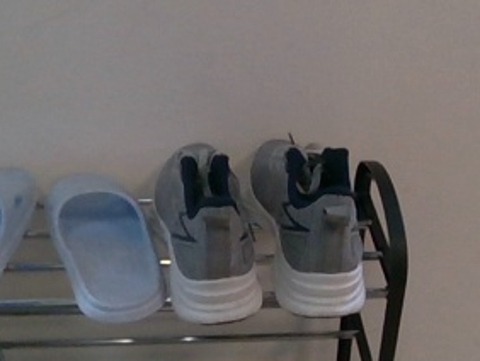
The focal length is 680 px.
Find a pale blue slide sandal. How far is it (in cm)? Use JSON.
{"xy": [104, 266], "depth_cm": 58.7}
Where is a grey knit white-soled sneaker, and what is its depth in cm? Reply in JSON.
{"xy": [213, 275], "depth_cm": 56.4}
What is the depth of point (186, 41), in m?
0.62
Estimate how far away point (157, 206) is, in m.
0.59
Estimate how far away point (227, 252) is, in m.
0.56
